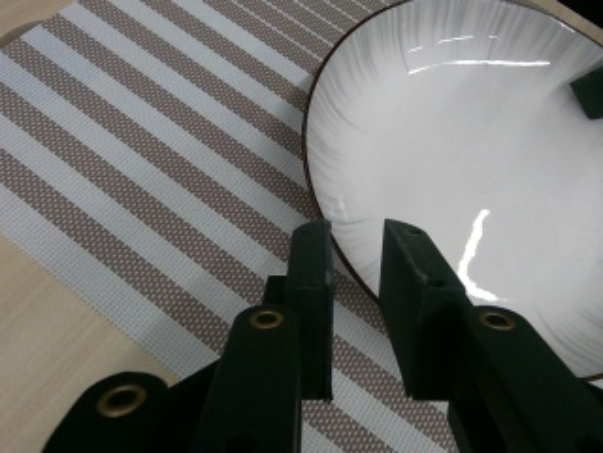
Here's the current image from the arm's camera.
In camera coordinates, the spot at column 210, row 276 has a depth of 17.0cm.
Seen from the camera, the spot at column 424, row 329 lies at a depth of 7.4cm.
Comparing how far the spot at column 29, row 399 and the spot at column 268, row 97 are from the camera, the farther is the spot at column 268, row 97.
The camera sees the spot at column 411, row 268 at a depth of 8.2cm.
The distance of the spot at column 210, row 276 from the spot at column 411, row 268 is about 10.7cm.
